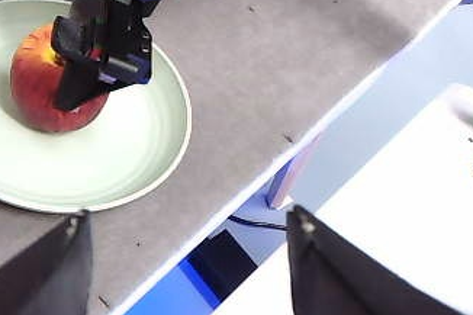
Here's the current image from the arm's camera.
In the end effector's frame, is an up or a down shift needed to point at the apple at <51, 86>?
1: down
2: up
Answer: 1: down
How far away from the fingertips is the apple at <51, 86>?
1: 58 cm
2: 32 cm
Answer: 2: 32 cm
